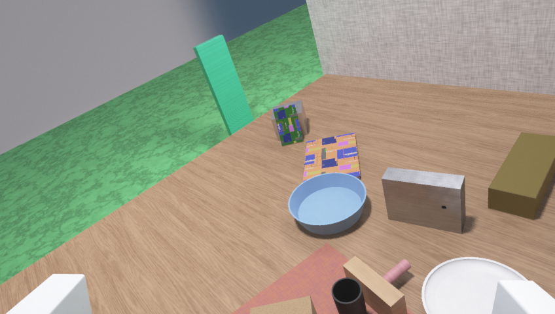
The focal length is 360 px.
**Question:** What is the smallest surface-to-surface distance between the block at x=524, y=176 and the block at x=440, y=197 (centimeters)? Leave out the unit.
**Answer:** 4.3

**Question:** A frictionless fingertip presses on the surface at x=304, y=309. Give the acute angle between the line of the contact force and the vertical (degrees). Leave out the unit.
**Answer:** 0

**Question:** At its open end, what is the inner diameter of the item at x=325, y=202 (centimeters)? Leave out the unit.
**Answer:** 13.7

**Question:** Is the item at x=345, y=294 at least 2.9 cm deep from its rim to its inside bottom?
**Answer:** Yep.

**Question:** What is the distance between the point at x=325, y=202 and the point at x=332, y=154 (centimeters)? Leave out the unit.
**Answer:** 16.1

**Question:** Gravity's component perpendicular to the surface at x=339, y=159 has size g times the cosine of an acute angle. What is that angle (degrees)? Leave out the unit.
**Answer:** 0

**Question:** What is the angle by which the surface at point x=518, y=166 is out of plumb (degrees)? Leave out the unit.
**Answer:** 90

